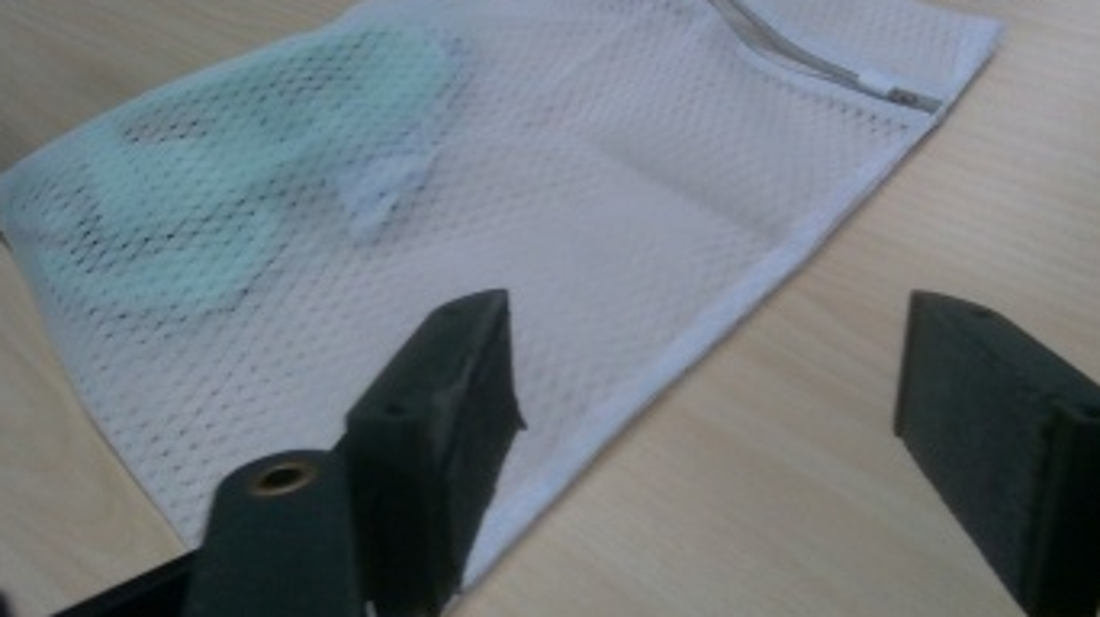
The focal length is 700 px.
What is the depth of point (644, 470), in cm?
19.6
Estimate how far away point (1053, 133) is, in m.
0.277
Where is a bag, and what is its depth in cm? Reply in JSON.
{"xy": [606, 178], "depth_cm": 27.9}
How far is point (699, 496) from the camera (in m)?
0.190
